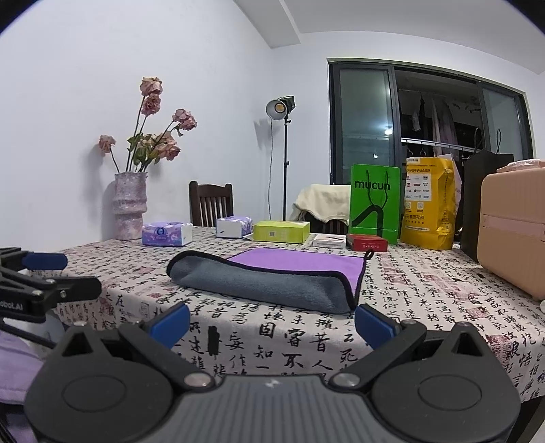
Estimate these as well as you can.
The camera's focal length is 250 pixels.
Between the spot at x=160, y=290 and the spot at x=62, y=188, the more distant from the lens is the spot at x=62, y=188.
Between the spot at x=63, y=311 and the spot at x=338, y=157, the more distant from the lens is the spot at x=338, y=157.
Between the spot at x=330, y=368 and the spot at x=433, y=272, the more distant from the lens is the spot at x=433, y=272.
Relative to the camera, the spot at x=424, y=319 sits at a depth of 10.7 in.
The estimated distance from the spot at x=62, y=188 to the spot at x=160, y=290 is 24.2 in.
